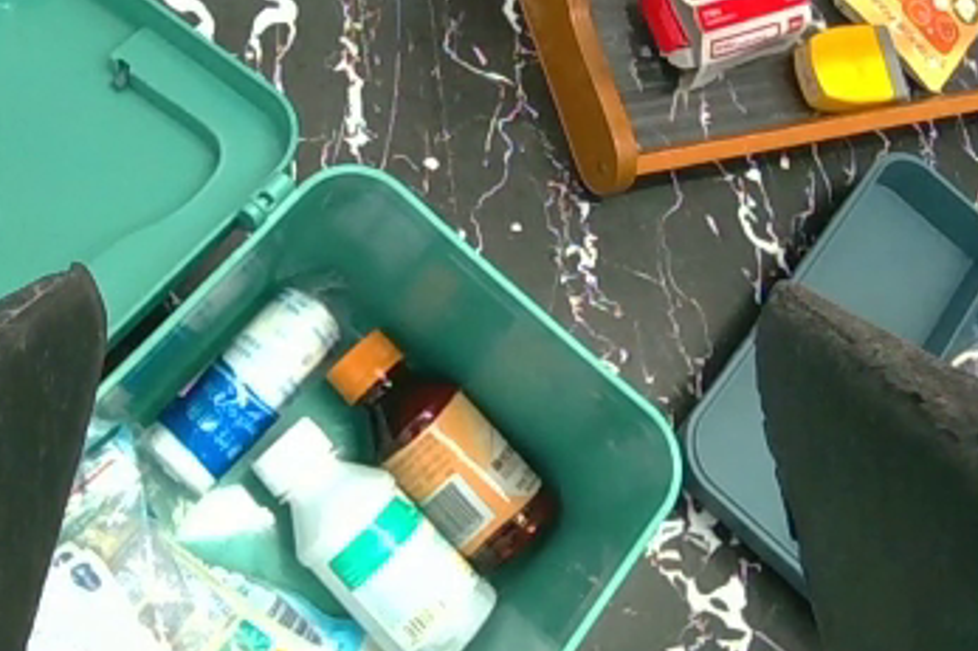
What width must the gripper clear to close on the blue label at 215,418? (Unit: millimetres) Around 32 millimetres.
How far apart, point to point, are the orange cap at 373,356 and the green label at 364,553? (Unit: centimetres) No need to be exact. Around 7 centimetres.
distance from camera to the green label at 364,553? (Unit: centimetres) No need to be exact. Around 39 centimetres.
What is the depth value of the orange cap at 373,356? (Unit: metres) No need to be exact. Around 0.43 metres.
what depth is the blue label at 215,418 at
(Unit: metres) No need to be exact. Around 0.41 metres.
